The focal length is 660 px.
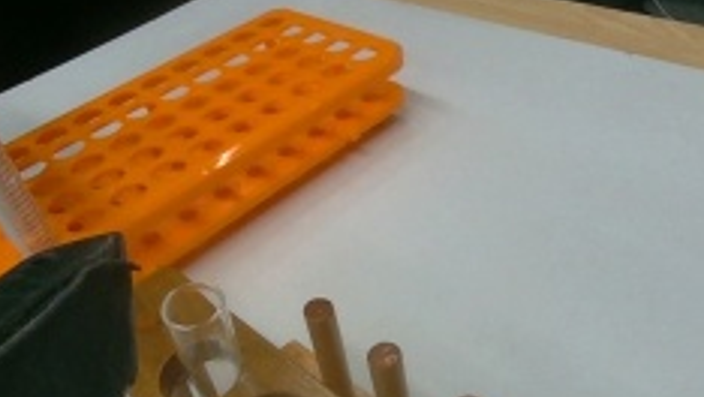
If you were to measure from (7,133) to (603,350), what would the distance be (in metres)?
0.430

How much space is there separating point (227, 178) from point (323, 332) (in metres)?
0.147

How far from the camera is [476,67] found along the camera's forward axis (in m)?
0.444

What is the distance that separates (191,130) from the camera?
1.159 feet

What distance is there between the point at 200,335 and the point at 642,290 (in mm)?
201

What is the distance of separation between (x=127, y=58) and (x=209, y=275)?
0.295 m

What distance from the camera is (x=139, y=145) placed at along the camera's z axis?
347 millimetres

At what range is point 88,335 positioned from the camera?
76mm

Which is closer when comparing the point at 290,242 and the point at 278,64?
the point at 290,242

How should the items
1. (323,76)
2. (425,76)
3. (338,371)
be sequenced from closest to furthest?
1. (338,371)
2. (323,76)
3. (425,76)

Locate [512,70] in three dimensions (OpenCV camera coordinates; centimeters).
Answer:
(10.7, -8.4, 43.1)

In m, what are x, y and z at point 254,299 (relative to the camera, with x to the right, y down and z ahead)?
(-0.046, 0.048, 0.310)

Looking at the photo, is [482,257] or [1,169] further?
[482,257]

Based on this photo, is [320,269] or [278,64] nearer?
[320,269]

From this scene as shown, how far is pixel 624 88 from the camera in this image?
394 mm

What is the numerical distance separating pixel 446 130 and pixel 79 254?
32.6cm

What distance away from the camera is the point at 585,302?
0.273 m

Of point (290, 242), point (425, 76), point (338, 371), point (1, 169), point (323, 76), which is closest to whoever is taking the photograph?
point (338, 371)

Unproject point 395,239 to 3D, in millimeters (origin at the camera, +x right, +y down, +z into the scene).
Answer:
(22, 20, 325)

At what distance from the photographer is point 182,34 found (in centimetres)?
57.0

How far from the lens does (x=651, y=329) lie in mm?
256

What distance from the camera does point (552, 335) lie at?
0.863 feet

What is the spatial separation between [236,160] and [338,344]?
5.82 inches
